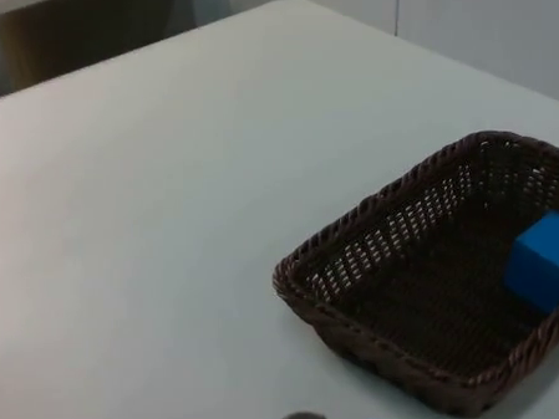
Give me the depth of pixel (547, 184).
Roughly 660 mm.
Give me the depth of pixel (61, 394).
Roughly 548 mm.
Give me the depth of pixel (488, 210).
Roughly 687 mm.
Give me the depth of pixel (133, 296).
Roughly 633 mm.
Give me the depth of pixel (132, 40).
Roughly 1521 mm.
Give me the depth of pixel (125, 285).
Roughly 646 mm.
